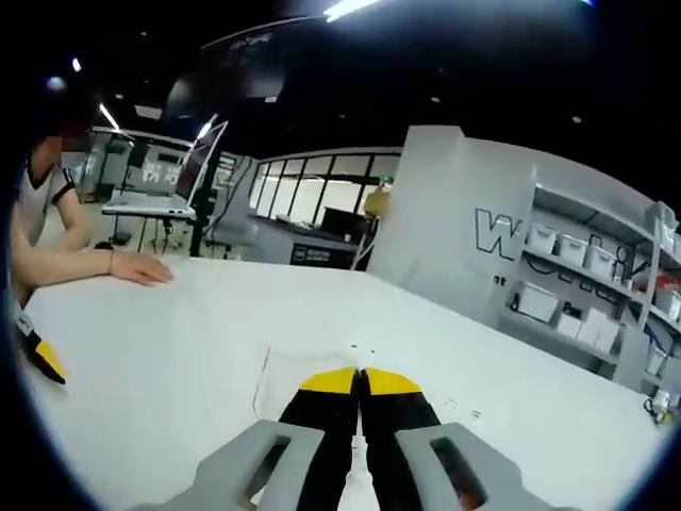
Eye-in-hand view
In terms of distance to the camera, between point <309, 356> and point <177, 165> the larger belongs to point <177, 165>.
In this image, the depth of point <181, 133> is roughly 3.24 m.
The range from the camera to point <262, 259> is 2.37 m.
